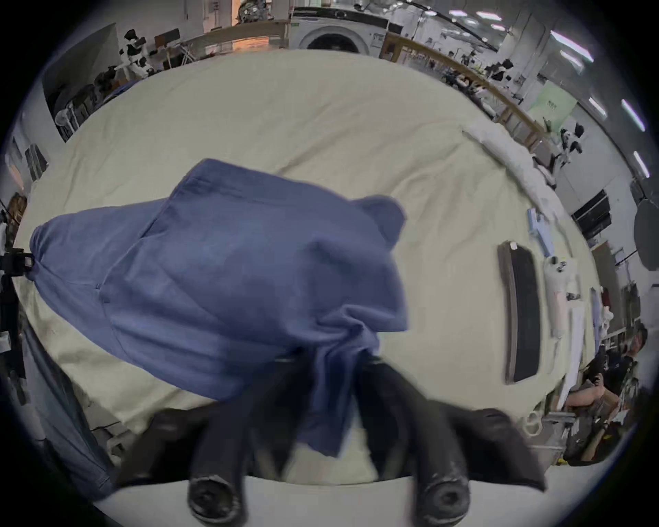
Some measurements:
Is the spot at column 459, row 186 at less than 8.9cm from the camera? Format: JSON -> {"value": false}
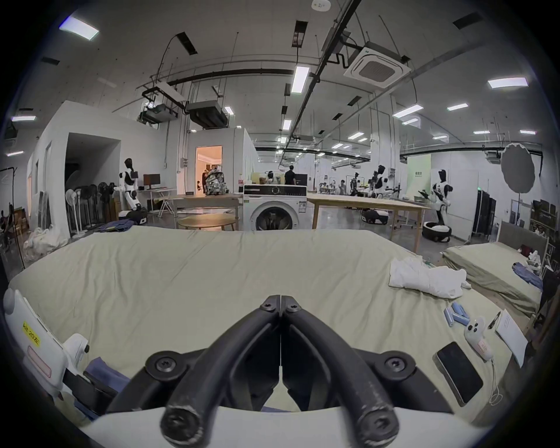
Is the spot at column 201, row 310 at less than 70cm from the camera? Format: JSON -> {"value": true}
